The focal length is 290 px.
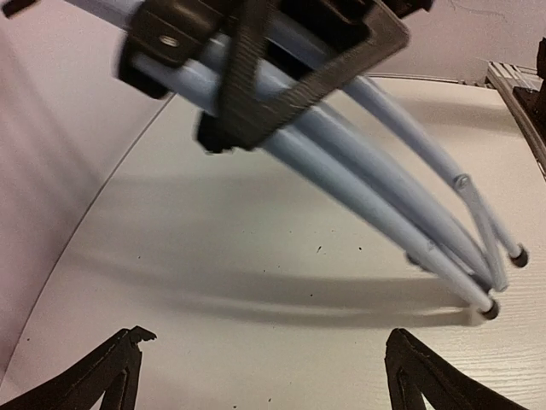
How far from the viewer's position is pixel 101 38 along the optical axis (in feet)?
1.397

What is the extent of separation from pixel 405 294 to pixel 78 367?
0.885 feet

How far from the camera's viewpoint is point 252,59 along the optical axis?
0.304ft

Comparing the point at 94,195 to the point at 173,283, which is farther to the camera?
the point at 94,195

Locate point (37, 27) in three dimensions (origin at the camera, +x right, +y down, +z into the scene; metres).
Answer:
(-0.351, -0.265, 0.297)

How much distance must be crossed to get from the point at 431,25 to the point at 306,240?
488 mm

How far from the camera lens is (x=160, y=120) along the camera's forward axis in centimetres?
56.8

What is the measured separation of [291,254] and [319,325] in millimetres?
85

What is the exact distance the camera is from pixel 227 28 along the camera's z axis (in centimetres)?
9.3

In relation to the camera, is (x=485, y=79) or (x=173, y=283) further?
(x=485, y=79)

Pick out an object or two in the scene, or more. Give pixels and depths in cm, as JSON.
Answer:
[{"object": "legs", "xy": [384, 196], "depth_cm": 12.9}]

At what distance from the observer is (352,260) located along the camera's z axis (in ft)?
0.941

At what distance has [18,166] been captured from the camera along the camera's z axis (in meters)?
0.316

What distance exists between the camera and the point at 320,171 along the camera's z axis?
0.116 m

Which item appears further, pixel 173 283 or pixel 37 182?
pixel 37 182

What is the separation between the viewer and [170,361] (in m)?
0.252

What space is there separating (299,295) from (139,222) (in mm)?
248

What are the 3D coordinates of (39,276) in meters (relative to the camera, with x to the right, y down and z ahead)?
(-0.355, 0.120, 0.354)
